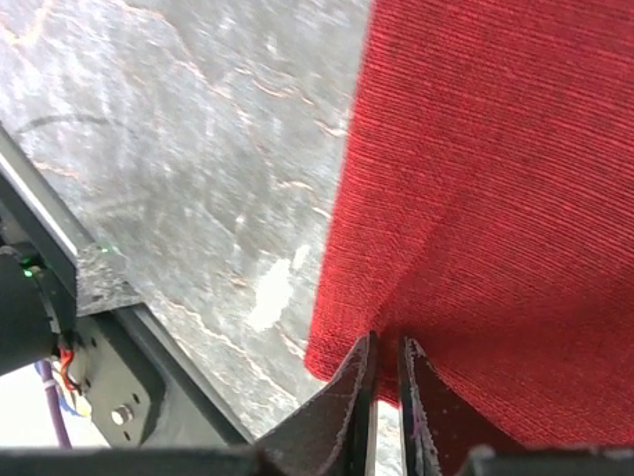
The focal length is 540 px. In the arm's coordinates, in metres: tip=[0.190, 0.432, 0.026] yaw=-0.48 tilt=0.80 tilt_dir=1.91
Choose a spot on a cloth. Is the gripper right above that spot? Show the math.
Cloth: pixel (589, 191)
Going straight down, the gripper lands at: (391, 348)
Offset right in the picture ≈ 0.047 m
Offset up in the picture ≈ 0.048 m
Picture right, in the arm's axes = (cos(yaw), sin(yaw)) = (cos(-0.48), sin(-0.48)) = (0.887, -0.462)
Picture up, in the arm's axes = (-sin(yaw), cos(yaw)) = (0.462, 0.887)
Move = offset right × picture right + offset up × picture up = 0.047 × (0.887, -0.462) + 0.048 × (0.462, 0.887) = (0.064, 0.021) m
Goal = tip + move = (0.190, 0.432) + (0.064, 0.021) = (0.254, 0.453) m
Length of the move = √(0.064² + 0.021²) = 0.067 m
Lined up (within 0.02 m)? 0.067 ≥ 0.02, so no
